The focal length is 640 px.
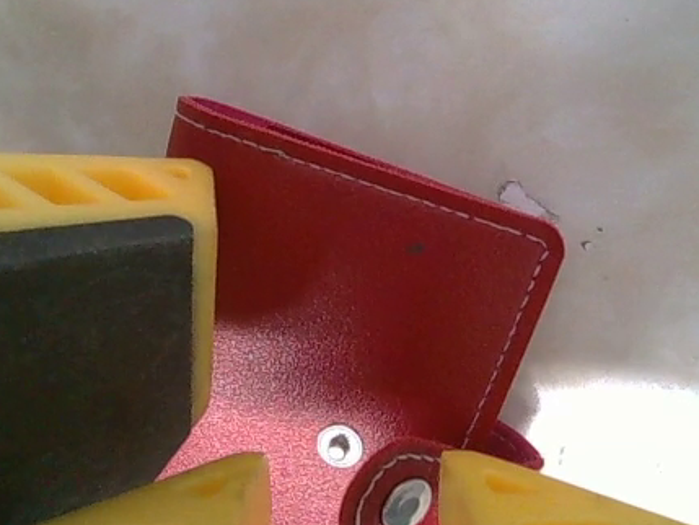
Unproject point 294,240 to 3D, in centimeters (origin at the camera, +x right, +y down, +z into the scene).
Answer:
(-1.0, -0.4, 11.3)

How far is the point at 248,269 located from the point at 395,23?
53 mm

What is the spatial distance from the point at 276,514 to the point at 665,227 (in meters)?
0.092

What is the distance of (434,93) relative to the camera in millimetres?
119

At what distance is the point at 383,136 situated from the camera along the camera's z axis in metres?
0.124

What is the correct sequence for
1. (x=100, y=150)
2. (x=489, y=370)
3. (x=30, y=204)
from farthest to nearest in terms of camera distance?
(x=100, y=150), (x=489, y=370), (x=30, y=204)

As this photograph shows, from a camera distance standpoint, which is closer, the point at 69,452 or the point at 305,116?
the point at 69,452

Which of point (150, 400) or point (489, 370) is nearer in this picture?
point (150, 400)

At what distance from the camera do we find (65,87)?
13.9cm

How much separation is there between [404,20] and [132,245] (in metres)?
0.074

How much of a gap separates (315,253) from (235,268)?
15 millimetres

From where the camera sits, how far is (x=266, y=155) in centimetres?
11.0

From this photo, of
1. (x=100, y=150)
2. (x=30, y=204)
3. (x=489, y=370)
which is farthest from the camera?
(x=100, y=150)

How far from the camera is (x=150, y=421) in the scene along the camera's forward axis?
8.3 centimetres

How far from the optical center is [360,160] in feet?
0.394

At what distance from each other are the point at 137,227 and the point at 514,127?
74mm

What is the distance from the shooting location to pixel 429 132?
4.78 inches

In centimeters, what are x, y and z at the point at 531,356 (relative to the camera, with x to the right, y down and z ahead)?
(3.6, 1.8, 12.6)

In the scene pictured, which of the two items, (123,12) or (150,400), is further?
(123,12)

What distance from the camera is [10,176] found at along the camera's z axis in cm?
7.3

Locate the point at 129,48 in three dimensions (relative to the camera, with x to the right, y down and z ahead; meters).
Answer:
(-0.046, -0.045, 0.133)

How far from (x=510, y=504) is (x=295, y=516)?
0.216ft

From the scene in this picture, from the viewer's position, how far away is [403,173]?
0.373 feet
